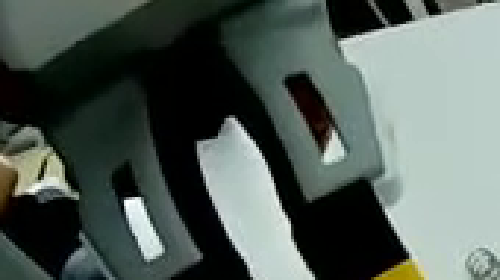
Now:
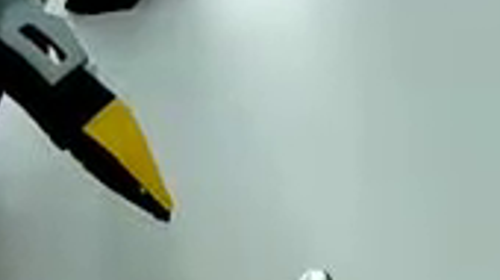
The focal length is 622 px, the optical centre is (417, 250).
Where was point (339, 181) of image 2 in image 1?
[467, 190]
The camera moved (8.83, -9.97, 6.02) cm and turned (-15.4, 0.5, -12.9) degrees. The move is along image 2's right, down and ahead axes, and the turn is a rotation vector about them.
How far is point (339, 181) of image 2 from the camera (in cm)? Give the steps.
Same point in image 1: (467, 190)
Lens distortion: small
With the camera's turn undone = (467, 190) rotated by (15.4, -0.5, 12.9) degrees = (497, 27)
Parallax in x = 497 - 339 = 158 px
Pixels from centre = 497 - 417 = 80 px
Depth = (focal length · move right - pixels from centre · move ahead) / parallax = (622 · 8.83 - 80 · 6.02) / 158 = (5492.26 - 481.6) / 158 = 5010.66 / 158 = 31.7 cm
